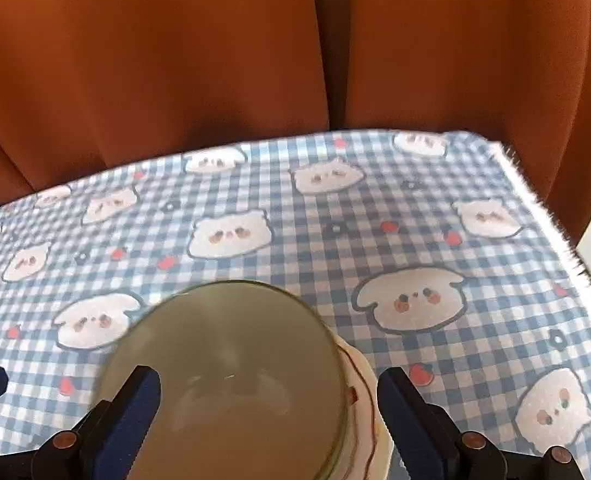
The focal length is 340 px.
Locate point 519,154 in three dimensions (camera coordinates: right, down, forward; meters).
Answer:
(0.386, -0.159, 0.471)

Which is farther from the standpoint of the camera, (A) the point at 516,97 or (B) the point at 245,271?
(A) the point at 516,97

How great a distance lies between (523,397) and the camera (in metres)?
0.227

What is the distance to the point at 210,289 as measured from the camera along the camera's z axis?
0.171 meters

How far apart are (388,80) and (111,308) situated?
1.671ft

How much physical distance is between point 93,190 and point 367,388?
1.785 ft

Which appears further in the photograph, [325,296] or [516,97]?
[516,97]

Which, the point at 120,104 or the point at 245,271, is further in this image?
the point at 120,104

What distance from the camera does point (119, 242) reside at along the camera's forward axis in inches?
15.91

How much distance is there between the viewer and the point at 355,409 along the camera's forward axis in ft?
0.631

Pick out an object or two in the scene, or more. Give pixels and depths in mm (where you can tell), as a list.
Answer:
- orange curtain (216,46): 417 mm
- cream plate (365,477): 160 mm
- green bowls (238,400)

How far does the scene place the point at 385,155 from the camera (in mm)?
500

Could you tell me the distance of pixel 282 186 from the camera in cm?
45.9

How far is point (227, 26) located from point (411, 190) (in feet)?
1.117

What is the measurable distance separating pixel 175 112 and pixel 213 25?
160 millimetres

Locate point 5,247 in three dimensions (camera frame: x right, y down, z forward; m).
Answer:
(-0.514, -0.007, 0.435)

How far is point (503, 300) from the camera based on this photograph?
0.990ft

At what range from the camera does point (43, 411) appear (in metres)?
0.233
